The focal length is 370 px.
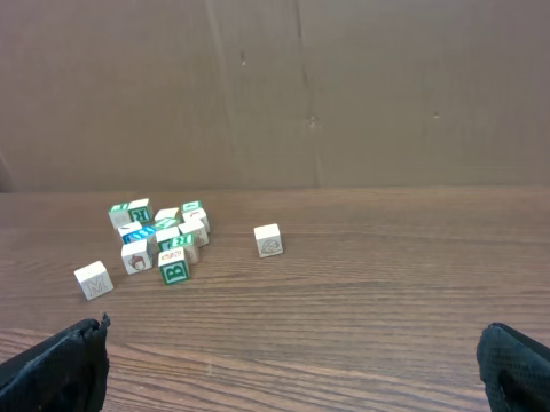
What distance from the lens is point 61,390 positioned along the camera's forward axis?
81mm

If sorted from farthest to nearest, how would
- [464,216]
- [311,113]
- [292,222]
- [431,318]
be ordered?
[311,113]
[292,222]
[464,216]
[431,318]

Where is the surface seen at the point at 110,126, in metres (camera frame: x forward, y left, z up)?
(0.754, 0.322, 0.157)

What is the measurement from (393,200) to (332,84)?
20.3 centimetres

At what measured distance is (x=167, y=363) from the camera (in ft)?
1.12

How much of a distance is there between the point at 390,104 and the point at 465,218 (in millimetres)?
202

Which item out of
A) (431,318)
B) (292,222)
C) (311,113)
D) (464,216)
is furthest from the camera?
(311,113)

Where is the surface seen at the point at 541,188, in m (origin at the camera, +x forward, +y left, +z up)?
(0.519, -0.394, 0.026)

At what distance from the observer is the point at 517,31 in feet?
1.51

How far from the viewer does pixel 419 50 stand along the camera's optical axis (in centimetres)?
50.7

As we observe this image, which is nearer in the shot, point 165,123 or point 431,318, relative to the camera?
point 431,318

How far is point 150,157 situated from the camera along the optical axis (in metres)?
0.75

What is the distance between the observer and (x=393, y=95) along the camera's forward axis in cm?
54.5

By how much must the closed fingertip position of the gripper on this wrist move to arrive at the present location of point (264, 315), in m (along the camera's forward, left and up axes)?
(0.283, 0.017, -0.076)

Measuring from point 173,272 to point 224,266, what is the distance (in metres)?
0.06

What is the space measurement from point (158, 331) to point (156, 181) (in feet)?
1.47

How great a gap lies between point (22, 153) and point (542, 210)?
1.03 meters

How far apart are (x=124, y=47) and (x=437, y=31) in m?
0.51

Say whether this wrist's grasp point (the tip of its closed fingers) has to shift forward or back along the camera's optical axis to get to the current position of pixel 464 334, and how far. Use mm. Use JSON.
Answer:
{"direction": "forward", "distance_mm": 215}

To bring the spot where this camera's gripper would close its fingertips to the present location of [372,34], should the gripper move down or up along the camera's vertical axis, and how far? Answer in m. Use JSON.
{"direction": "up", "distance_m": 0.279}

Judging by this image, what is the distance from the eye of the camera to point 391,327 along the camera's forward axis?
1.088 ft

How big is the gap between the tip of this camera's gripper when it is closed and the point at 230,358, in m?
0.26

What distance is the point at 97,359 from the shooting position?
0.09m

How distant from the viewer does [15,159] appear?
906mm

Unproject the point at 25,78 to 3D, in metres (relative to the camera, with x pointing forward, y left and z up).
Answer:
(0.778, 0.500, 0.258)

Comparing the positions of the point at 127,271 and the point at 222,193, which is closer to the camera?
the point at 127,271
